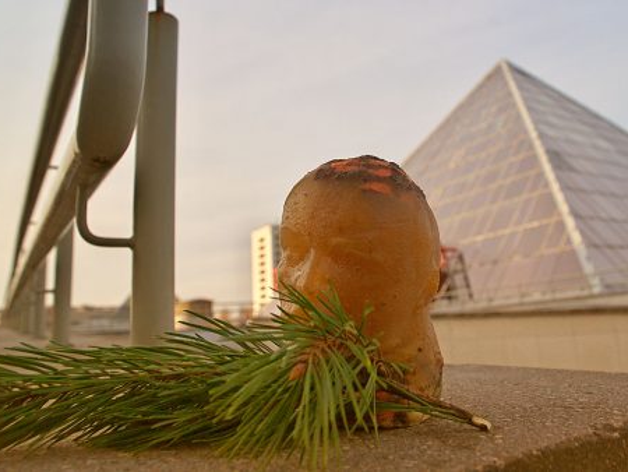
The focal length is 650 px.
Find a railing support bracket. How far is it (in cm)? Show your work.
Position in the image: (87, 229)
Edge pixels: (76, 190), (129, 247)
Size in the image = √((129 − 76)² + (247 − 190)²) = 78 px
Real size ≈ 15.5 cm
Depth = focal length × real size ÷ size in the image = 650 × 15.5 ÷ 78 = 129.2 cm
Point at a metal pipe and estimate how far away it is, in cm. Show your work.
Position in the image: (157, 187)
Edge pixels: (148, 344), (162, 11)
Size in the image = √((162 − 148)² + (344 − 11)²) = 333 px
Real size ≈ 68.0 cm
Depth = focal length × real size ÷ size in the image = 650 × 68.0 ÷ 333 = 132.7 cm
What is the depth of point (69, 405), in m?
0.681
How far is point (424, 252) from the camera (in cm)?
77.9
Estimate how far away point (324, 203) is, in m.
0.766
